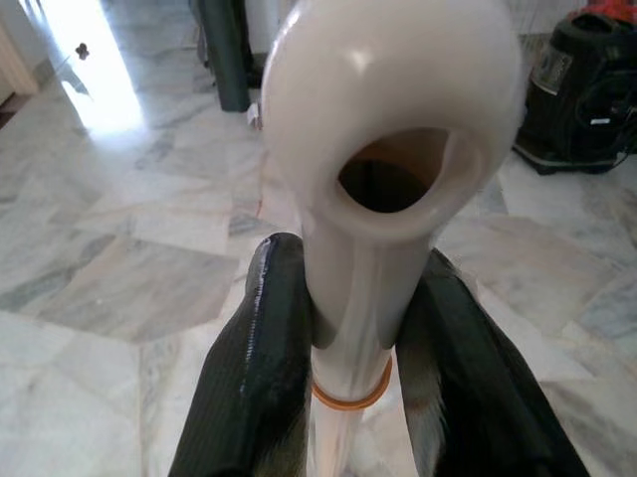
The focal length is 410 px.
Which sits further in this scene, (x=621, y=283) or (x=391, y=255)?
(x=621, y=283)

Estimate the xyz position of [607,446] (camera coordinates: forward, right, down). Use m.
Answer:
(0.772, 0.537, 0.388)

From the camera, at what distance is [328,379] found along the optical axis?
103 mm

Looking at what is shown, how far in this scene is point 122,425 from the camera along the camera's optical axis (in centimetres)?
80.4

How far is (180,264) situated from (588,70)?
1223 mm

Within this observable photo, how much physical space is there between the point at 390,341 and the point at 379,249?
0.106ft

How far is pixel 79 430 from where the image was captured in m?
0.802

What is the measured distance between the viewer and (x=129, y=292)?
1.011m

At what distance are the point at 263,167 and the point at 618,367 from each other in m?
1.101

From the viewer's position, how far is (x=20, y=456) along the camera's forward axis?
30.63 inches

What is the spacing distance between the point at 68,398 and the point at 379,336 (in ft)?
3.237

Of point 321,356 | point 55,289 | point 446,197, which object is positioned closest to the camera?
point 446,197

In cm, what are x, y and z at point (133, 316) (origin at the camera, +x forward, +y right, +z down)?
(96.4, -45.7, 17.8)

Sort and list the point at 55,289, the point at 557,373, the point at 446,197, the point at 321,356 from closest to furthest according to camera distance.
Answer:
1. the point at 446,197
2. the point at 321,356
3. the point at 557,373
4. the point at 55,289

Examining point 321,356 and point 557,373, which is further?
point 557,373

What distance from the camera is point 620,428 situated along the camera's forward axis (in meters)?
0.792

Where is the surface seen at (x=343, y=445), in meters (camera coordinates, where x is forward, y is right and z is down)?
(0.146, 0.007, 0.074)

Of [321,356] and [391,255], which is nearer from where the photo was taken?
[391,255]

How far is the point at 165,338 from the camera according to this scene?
92.1 cm

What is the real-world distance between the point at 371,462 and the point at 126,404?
506 millimetres

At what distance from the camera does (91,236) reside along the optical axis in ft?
3.796

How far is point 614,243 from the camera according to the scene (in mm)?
1088

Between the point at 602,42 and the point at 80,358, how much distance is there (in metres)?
1.521
